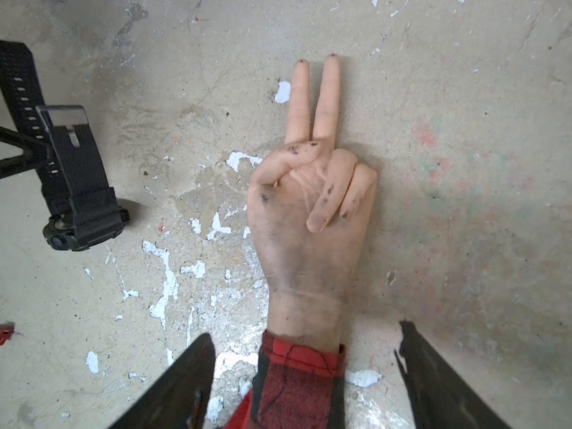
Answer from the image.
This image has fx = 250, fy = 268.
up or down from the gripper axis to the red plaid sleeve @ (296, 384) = down
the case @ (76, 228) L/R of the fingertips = left
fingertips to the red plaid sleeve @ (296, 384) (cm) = 5.4
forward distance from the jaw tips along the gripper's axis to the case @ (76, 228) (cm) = 9.4
